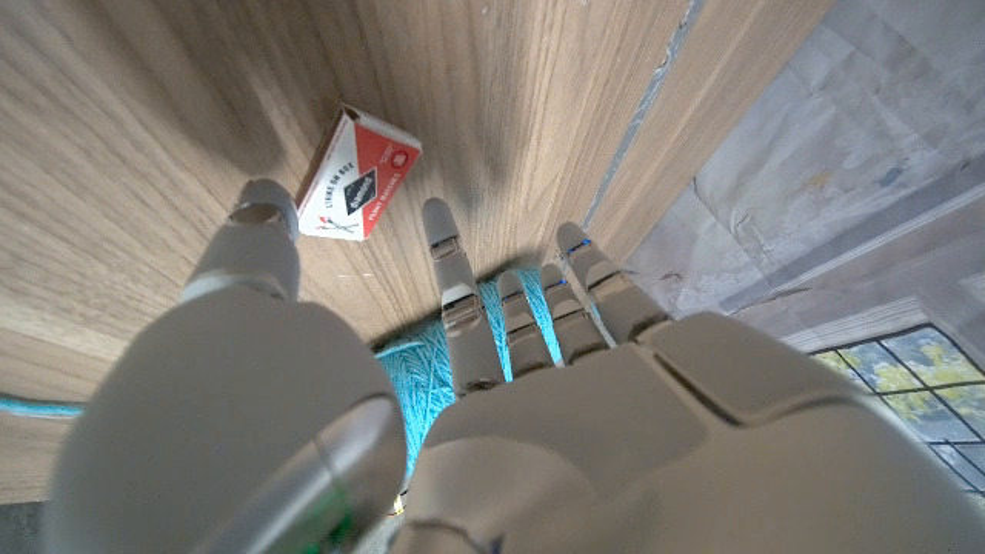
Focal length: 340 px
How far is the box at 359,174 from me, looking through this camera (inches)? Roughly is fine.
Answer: About 6 in from the camera.
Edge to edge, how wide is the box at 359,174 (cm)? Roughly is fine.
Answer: 4 cm, roughly.
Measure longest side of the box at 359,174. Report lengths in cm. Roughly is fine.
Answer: It's 6 cm long.
